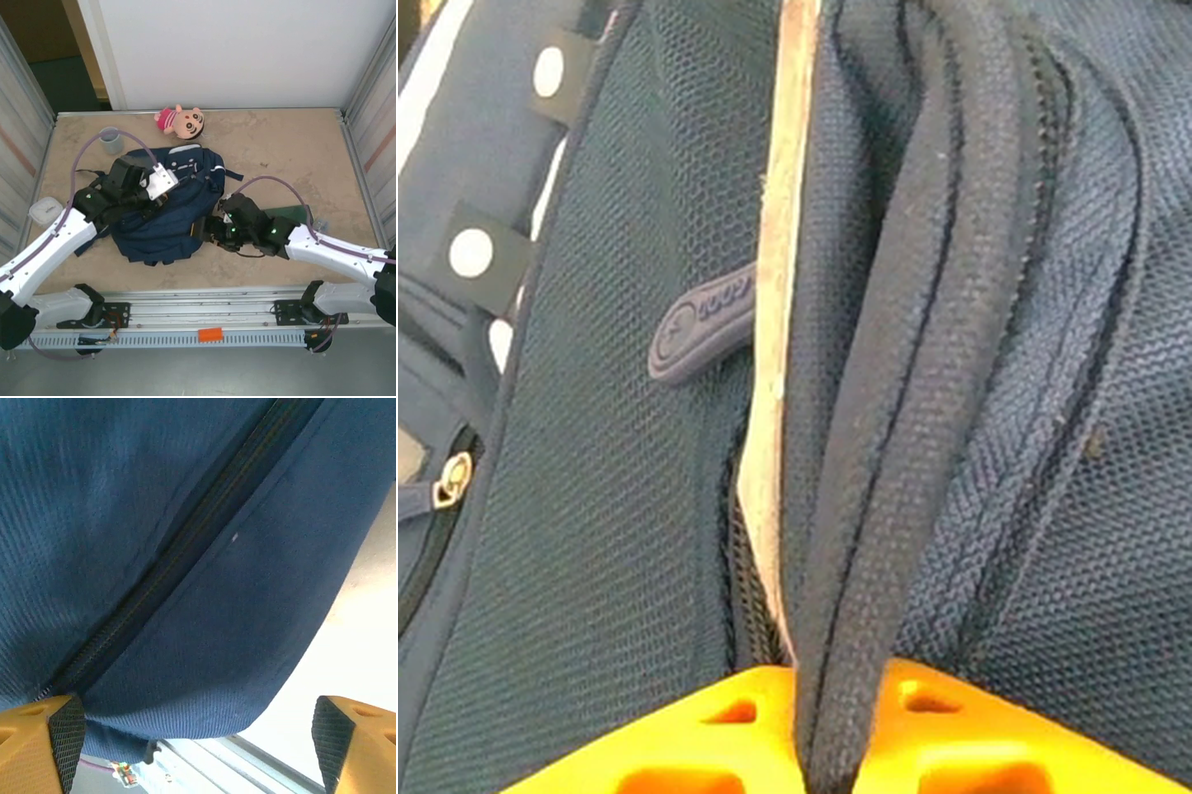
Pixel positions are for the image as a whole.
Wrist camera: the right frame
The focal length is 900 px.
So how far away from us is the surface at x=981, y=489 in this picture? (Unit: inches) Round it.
~4 in
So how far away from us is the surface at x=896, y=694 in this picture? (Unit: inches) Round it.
~3 in
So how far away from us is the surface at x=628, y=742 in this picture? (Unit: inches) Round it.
~3 in
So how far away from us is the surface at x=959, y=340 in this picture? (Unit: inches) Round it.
~3 in
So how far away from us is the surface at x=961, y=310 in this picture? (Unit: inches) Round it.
~3 in
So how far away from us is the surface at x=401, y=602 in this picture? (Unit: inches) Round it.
~11 in
